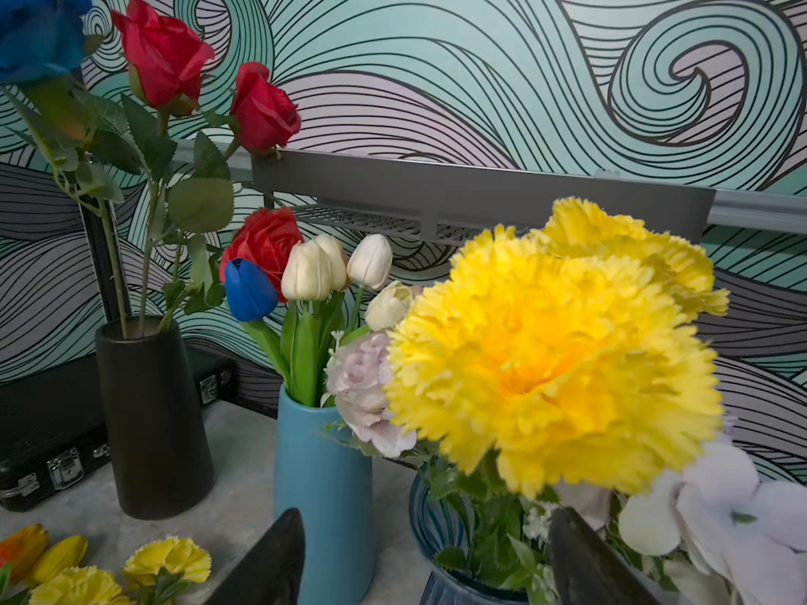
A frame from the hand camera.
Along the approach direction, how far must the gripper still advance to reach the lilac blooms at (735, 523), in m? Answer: 0.017m
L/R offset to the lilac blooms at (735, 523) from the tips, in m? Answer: right 0.102m
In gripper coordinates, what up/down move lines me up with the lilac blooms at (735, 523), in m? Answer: down 0.021m
